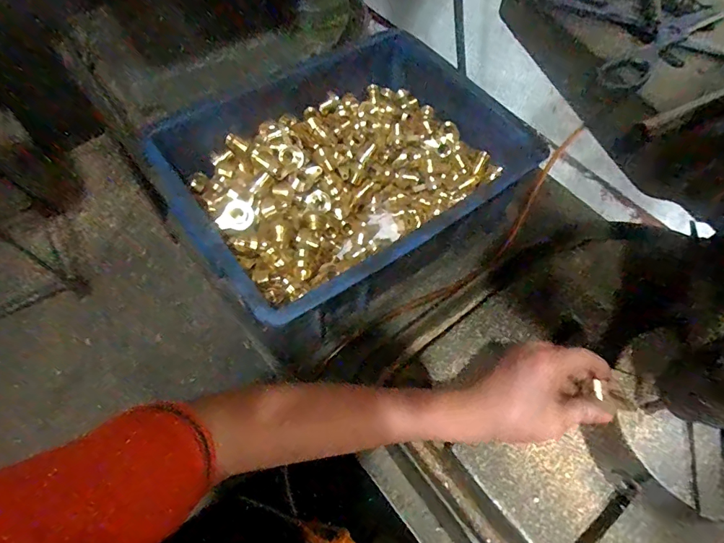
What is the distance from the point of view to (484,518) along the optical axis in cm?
42.0

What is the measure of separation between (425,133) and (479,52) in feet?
3.046

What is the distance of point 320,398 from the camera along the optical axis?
1.126 feet

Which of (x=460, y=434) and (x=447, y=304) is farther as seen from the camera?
(x=447, y=304)

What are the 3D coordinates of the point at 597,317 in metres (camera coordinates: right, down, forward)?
(0.269, 0.052, 0.492)

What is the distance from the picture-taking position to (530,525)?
1.274 ft

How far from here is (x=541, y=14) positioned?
41.8 cm

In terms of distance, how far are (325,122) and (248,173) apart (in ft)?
0.448

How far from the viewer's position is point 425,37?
1533 millimetres

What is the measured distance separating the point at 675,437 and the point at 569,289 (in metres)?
0.205

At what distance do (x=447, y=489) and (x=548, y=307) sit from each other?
0.763 ft

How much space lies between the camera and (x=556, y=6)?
40.8 cm

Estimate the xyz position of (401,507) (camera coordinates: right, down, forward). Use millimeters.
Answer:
(41, 247, 451)

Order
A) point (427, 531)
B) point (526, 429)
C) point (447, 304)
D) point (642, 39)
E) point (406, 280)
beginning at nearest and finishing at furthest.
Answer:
1. point (526, 429)
2. point (642, 39)
3. point (427, 531)
4. point (447, 304)
5. point (406, 280)

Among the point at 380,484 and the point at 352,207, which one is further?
the point at 352,207

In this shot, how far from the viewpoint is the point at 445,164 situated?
59.4 cm

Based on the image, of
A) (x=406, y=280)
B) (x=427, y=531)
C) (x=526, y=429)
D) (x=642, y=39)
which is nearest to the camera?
(x=526, y=429)

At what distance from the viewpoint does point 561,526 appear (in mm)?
388

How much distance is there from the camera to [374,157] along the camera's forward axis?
586 millimetres

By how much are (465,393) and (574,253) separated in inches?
11.88

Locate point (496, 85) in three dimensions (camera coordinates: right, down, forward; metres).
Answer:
(0.429, -0.593, 1.370)

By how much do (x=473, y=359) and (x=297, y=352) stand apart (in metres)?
0.191

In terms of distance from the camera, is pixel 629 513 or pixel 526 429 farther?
pixel 629 513
